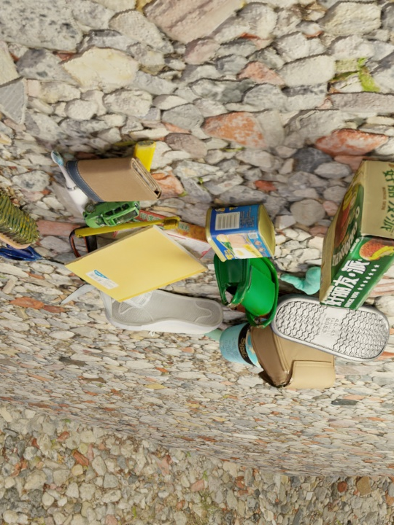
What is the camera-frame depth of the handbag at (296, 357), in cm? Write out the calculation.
Opposite edges: (250, 339), (335, 378)
Actual size parallel to the image plane ≈ 18.5 cm
Size in the image = √((335 − 250)² + (378 − 339)²) = 94 px
Focal length ≈ 670 px
Depth = focal length × actual size ÷ size in the image = 670 × 18.5 ÷ 94 = 131.9 cm
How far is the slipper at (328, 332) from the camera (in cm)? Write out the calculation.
Opposite edges: (272, 318), (388, 339)
Actual size parallel to the image plane ≈ 22.2 cm
Size in the image = √((388 − 272)² + (339 − 318)²) = 118 px
Depth = focal length × actual size ÷ size in the image = 670 × 22.2 ÷ 118 = 126.1 cm
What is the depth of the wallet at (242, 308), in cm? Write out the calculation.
Opposite edges: (229, 301), (302, 292)
Actual size parallel to the image plane ≈ 14.4 cm
Size in the image = √((302 − 229)² + (301 − 292)²) = 74 px
Depth = focal length × actual size ÷ size in the image = 670 × 14.4 ÷ 74 = 130.4 cm
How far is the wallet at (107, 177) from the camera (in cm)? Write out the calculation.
Opposite edges: (65, 164), (160, 194)
Actual size parallel to the image plane ≈ 13.9 cm
Size in the image = √((160 − 65)² + (194 − 164)²) = 100 px
Depth = focal length × actual size ÷ size in the image = 670 × 13.9 ÷ 100 = 93.1 cm
